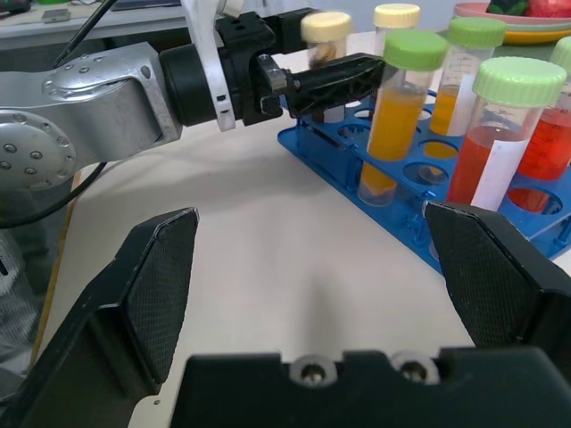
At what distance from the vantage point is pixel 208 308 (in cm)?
19.4

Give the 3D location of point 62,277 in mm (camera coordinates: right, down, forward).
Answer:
(-137, 40, 219)

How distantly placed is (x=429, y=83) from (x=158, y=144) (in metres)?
0.165

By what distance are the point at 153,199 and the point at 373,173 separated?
16.9cm

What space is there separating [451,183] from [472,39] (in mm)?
96

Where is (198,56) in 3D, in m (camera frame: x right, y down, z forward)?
(-0.047, -0.088, 0.197)

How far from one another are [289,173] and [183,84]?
0.124 metres

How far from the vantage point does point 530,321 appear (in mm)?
63

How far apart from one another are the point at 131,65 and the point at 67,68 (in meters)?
0.039

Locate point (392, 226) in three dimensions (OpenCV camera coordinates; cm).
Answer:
(7.3, 0.8, 23.3)

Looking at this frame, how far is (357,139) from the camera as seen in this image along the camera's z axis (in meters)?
0.252

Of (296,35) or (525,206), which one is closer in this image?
(525,206)

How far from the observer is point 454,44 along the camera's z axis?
0.221 metres

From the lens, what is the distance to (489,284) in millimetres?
73

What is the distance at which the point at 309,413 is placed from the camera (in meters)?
0.043

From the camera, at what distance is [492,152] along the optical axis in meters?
0.160

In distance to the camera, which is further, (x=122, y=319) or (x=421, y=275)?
(x=421, y=275)

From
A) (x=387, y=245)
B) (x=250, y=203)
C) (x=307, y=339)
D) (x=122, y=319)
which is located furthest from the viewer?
(x=250, y=203)

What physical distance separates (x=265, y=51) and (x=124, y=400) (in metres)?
0.189

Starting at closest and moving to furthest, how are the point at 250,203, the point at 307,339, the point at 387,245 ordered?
the point at 307,339 → the point at 387,245 → the point at 250,203

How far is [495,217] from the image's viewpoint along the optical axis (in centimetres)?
7.8

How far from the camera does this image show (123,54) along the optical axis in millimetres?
196

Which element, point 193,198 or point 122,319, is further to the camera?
point 193,198
